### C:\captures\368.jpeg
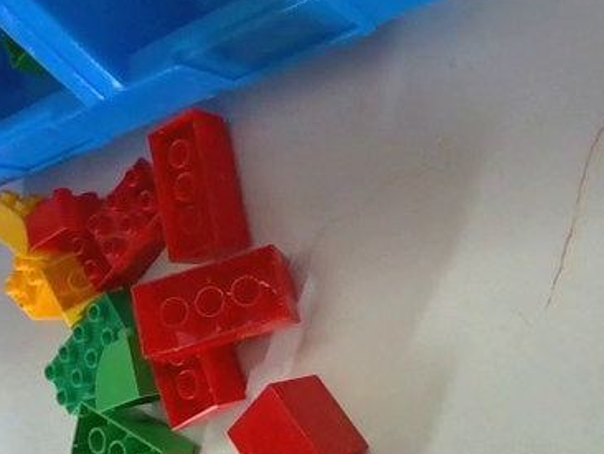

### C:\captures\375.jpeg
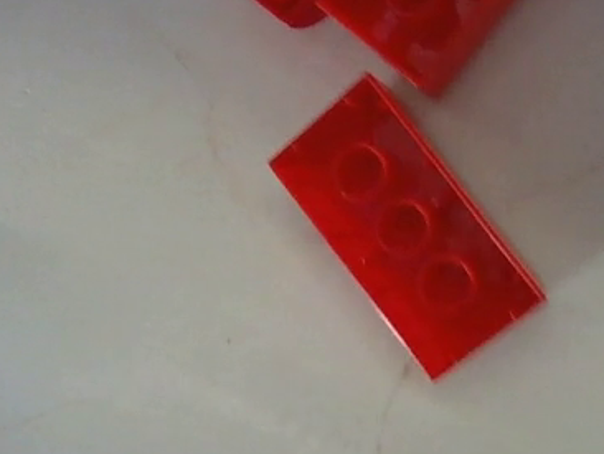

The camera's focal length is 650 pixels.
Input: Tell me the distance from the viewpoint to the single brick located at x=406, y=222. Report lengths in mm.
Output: 144
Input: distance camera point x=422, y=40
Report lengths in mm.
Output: 140
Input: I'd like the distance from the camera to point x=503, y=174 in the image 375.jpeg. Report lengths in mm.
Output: 156
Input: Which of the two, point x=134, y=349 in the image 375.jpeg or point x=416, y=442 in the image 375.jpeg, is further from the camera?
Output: point x=134, y=349 in the image 375.jpeg
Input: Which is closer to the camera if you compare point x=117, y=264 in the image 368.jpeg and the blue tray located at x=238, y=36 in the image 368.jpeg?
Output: blue tray located at x=238, y=36 in the image 368.jpeg
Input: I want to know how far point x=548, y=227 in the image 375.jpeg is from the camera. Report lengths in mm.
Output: 152
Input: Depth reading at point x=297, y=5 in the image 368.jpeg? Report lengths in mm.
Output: 228
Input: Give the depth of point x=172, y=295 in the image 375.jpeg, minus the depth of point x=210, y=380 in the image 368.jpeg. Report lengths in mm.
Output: -90
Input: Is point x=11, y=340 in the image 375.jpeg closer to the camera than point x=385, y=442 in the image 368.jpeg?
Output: Yes.
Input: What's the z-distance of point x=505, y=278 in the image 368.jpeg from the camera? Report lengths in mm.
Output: 229
